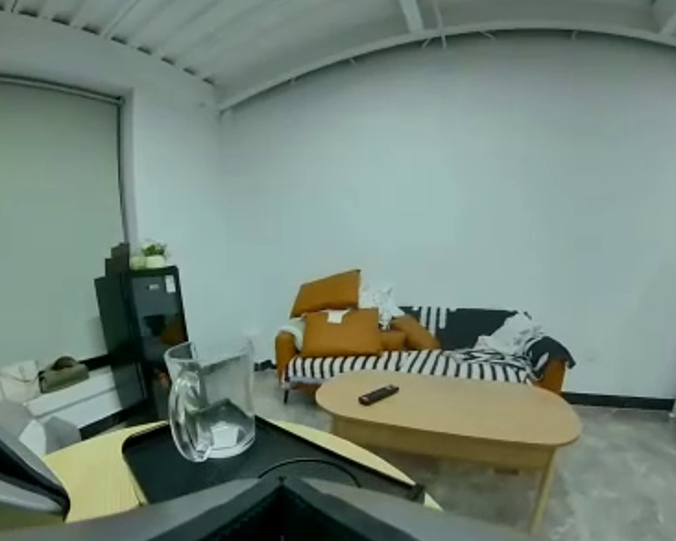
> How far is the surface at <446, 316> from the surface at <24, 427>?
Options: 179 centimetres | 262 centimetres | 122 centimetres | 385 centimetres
262 centimetres
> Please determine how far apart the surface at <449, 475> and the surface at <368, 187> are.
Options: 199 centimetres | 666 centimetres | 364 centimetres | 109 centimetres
199 centimetres
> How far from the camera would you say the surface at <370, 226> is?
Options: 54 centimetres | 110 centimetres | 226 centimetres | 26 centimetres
226 centimetres
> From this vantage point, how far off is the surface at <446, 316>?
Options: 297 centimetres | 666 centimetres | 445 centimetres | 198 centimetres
198 centimetres
